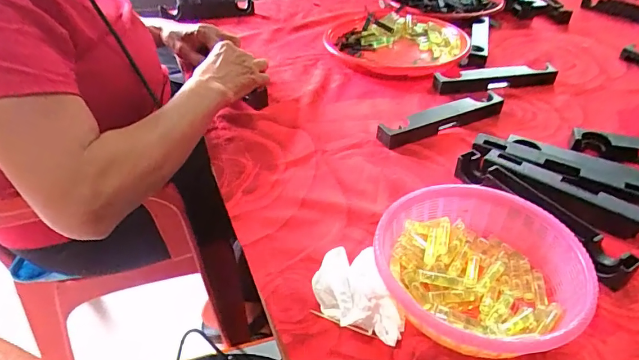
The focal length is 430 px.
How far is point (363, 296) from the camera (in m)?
0.320
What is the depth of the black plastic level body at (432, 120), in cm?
58.9
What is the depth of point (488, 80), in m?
0.667
